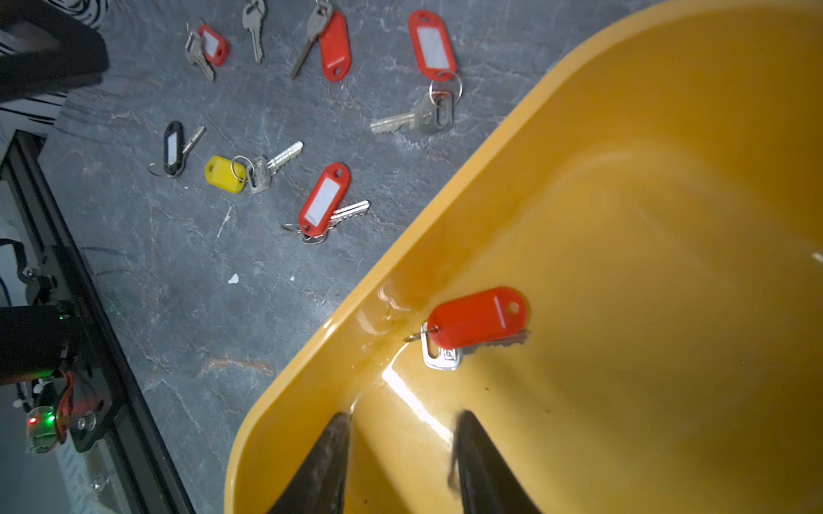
Q: With x set to the yellow-tagged key at (221, 177)'s center column, would img[:, x:] contain the red-tagged key at (427, 27)'s center?
A: yes
Q: Looking from the bottom of the picture upward, is the red-tagged key at (427, 27) seen earlier than the red key at (487, 316)?
A: no
Q: Switching this landscape shot to portrait by rotating it 90 degrees to the left, is the red-tagged key at (427, 27) below or above the yellow-tagged key at (221, 177)?
A: above
Q: Suppose the red key at (487, 316) and the yellow-tagged key at (221, 177) were aligned directly in front of the lens, one behind the other. Which would hide the other, the red key at (487, 316) or the yellow-tagged key at (221, 177)?
A: the red key
Q: If you slide a sheet of paper down over the printed photo from its top edge, which of the red key at (487, 316) or the yellow-tagged key at (221, 177) gets hidden first?
A: the yellow-tagged key
Q: Suppose you list the objects from nearest to farthest relative to the camera. Is the yellow-tagged key at (221, 177) listed later than the red key at (487, 316)?
A: yes
